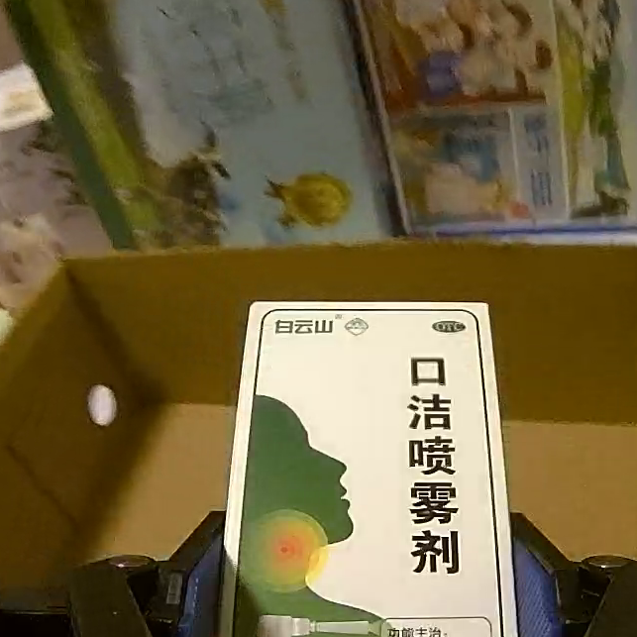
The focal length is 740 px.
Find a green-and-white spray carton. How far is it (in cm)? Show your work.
Pixel: (369, 508)
Endpoints: (225, 520), (509, 522)
Apparent size = √((509 - 225)² + (522 - 520)²) = 284 px
Real size ≈ 5.0 cm
Distance from the camera = focal length × real size / apparent size = 740 × 5.0 / 284 = 13.0 cm
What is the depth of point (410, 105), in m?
0.485
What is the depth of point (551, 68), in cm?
44.6
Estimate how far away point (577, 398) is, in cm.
39.0
